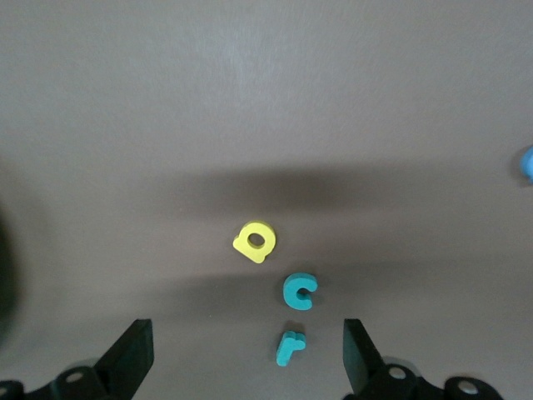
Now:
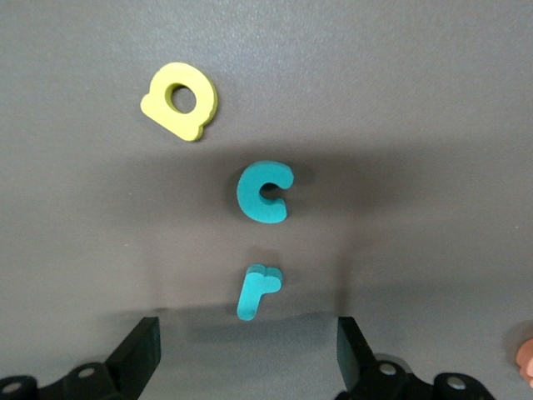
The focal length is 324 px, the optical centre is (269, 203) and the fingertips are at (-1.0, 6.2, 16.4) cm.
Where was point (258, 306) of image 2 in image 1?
[290, 357]
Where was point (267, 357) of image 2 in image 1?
[293, 389]
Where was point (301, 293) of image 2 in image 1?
[320, 350]
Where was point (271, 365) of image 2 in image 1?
[296, 394]
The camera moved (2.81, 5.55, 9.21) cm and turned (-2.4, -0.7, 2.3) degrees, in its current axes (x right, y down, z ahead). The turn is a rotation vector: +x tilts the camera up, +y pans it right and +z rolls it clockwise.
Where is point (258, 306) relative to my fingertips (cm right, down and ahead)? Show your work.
In image 1: (290, 357)
Lens distortion: small
With the camera's turn undone = (290, 357) rotated by (2.4, 0.7, -2.3) degrees = (299, 340)
Shift in x = 299 - 258 = 41 px
Pixels from centre = 299 - 269 = 30 px
Depth = (focal length * move right - pixels from centre * move ahead) / shift = (324 * 2.81 - 30 * 9.21) / 41 = (910.44 - 276.3) / 41 = 634.14 / 41 = 15.5 cm
Right of the camera = (x - centre x) * depth / focal length = (258 - 269) * 15.5 / 324 = -0.5 cm
Down from the camera = (y - centre y) * depth / focal length = (306 - 203) * 15.5 / 324 = 4.9 cm
Offset = (right, down, depth) - fingertips = (-0.5, 4.9, 15.5) - (-1.0, 6.2, 16.4) = (0.5, -1.3, -0.9) cm
Would closing now pinch that exact spot? maybe
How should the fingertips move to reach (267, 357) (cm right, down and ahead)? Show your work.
In image 1: (293, 389)
Lens distortion: small
With the camera's turn undone = (293, 389) rotated by (2.4, 0.7, -2.3) degrees = (303, 370)
Shift in x = 303 - 267 = 36 px
Pixels from centre = 303 - 269 = 34 px
Depth = (focal length * move right - pixels from centre * move ahead) / shift = (324 * 2.81 - 34 * 9.21) / 36 = (910.44 - 313.14) / 36 = 597.3 / 36 = 16.6 cm
Right of the camera = (x - centre x) * depth / focal length = (267 - 269) * 16.6 / 324 = -0.1 cm
Down from the camera = (y - centre y) * depth / focal length = (357 - 203) * 16.6 / 324 = 7.9 cm
Offset = (right, down, depth) - fingertips = (-0.1, 7.9, 16.6) - (-1.0, 6.2, 16.4) = (0.9, 1.7, 0.2) cm
Would closing now pinch that exact spot? maybe
